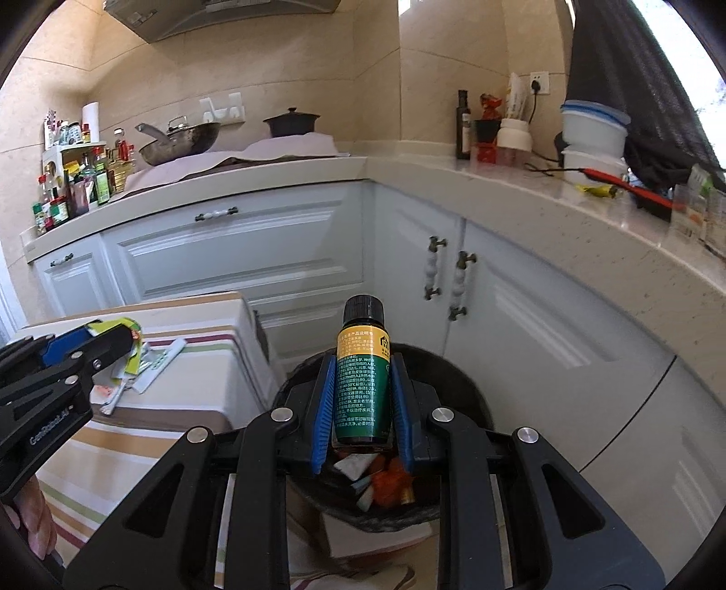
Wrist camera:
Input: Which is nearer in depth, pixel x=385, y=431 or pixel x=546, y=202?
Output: pixel x=385, y=431
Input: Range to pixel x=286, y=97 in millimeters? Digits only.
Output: 960
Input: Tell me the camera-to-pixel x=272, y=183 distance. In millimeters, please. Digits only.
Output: 630
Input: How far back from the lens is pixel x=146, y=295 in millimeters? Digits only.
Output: 656
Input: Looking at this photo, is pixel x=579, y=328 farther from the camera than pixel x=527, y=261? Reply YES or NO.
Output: NO
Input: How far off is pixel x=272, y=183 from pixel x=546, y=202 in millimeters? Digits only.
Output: 605
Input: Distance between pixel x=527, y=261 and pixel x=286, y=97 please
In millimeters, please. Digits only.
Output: 1176
